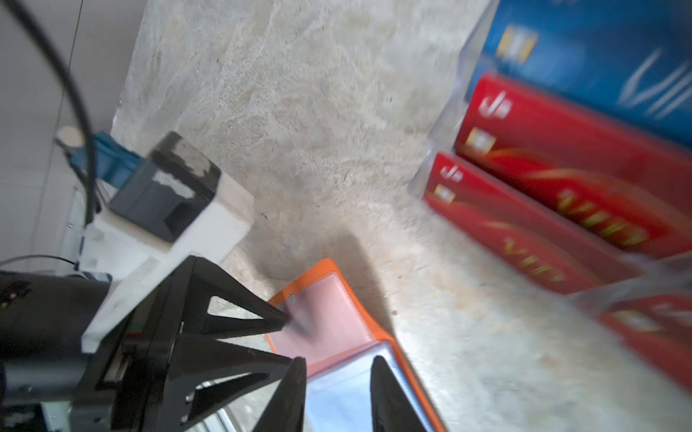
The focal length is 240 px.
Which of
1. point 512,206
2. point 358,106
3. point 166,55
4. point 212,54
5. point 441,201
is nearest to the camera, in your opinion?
point 512,206

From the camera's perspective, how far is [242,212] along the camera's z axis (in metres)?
0.10

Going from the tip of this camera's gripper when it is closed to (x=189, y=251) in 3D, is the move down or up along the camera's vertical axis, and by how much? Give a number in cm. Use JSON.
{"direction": "up", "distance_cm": 4.3}

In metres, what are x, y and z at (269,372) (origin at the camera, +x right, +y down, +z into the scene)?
(-0.041, 0.084, 0.157)

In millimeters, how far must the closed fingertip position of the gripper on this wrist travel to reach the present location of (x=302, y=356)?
129

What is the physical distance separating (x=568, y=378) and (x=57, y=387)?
0.836ft

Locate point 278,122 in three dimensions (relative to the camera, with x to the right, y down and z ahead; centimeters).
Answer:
(-5.3, -9.8, 23.0)

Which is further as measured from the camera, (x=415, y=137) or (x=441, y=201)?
(x=415, y=137)

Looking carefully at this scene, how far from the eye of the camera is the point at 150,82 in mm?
340

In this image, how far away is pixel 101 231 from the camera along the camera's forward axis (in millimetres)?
92

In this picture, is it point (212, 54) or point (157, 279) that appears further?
point (212, 54)

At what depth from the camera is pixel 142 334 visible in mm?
114

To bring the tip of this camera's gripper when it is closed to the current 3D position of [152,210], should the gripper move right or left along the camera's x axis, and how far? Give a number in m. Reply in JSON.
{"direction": "left", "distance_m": 0.067}

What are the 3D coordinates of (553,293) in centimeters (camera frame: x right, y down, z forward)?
(11.6, 3.0, 12.7)

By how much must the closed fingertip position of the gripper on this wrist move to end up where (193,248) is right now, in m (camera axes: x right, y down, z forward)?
(-0.058, -0.044, 0.008)

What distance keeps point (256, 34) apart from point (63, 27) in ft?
1.12

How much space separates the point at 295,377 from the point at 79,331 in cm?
10.8

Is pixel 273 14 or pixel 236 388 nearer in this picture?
pixel 236 388

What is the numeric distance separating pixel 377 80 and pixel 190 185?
0.510 feet

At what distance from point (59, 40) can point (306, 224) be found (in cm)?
47.4

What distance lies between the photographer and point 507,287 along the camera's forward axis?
0.14 meters

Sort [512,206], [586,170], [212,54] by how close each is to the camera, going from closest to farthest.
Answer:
[586,170] → [512,206] → [212,54]

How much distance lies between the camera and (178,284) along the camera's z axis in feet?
0.47

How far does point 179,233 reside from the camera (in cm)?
9.8

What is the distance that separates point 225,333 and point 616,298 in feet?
0.73

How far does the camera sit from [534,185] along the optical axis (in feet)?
0.34

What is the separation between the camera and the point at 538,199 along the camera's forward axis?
107mm
